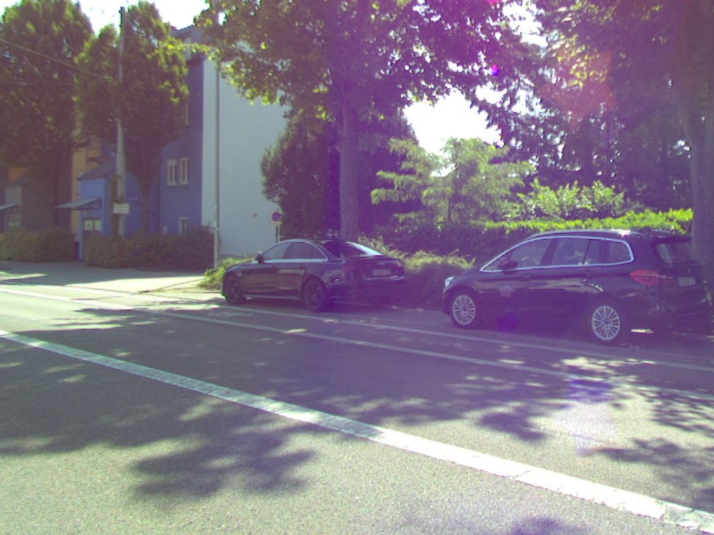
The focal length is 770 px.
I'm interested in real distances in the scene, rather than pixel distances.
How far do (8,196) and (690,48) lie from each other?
44743mm

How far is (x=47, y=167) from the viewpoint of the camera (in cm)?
4261

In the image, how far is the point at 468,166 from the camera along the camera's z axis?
21422 mm

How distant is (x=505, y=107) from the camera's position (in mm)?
37243

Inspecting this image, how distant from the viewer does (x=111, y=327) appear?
1293 cm

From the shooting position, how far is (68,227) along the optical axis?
48.3 m

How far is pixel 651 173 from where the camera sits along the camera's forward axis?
31813 mm

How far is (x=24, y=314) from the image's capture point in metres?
15.4

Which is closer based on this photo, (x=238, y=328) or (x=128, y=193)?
(x=238, y=328)

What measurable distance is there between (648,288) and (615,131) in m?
30.6

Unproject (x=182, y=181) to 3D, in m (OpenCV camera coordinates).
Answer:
(-7.99, -4.02, 37.97)

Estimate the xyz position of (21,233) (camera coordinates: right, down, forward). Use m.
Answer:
(-16.51, -1.80, 42.32)

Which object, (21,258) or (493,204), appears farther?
(21,258)

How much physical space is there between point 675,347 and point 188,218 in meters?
29.5

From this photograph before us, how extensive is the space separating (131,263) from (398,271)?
67.5 ft

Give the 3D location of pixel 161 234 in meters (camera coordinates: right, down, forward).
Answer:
(-9.16, -1.61, 39.28)

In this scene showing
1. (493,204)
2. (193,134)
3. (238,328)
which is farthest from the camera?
(193,134)

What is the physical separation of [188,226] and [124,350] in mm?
27491

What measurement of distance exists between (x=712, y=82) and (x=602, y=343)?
192 inches

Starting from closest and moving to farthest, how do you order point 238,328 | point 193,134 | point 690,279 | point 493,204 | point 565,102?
point 690,279, point 238,328, point 493,204, point 565,102, point 193,134

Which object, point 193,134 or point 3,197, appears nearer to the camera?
point 193,134

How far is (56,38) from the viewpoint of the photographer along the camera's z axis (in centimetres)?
4077

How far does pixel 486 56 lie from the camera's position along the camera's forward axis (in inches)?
730
